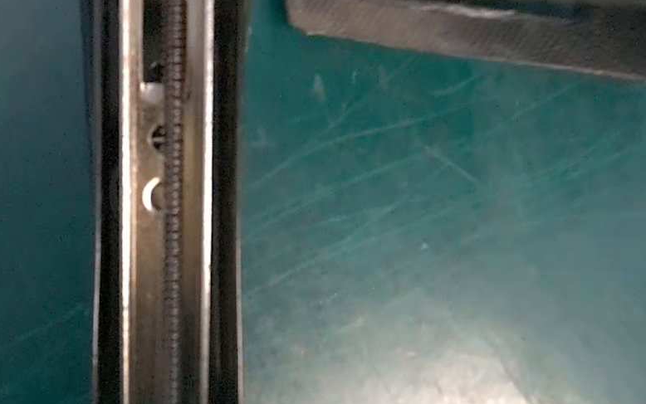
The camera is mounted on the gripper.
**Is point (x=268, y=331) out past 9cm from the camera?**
yes

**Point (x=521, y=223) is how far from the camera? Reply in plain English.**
Maybe 15.5cm.

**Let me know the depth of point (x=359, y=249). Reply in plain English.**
Close to 14.1cm.

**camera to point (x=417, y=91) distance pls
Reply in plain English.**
14.7cm, roughly.

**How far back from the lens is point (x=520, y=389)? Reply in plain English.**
Approximately 15.3cm.

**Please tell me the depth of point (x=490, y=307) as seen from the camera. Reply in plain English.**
Looks like 15.1cm.

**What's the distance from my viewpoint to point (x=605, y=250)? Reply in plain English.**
Roughly 16.1cm from the viewpoint.

